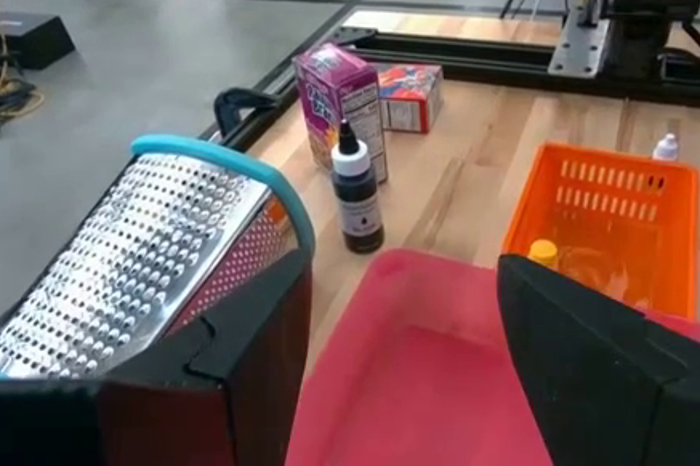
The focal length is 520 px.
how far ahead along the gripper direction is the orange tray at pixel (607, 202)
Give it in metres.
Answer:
roughly 0.291 metres
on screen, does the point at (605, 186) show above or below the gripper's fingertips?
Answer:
above
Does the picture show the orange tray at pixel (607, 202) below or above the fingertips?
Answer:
above
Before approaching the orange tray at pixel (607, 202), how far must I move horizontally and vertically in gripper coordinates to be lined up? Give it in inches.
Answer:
7.5 inches right, 4.0 inches down
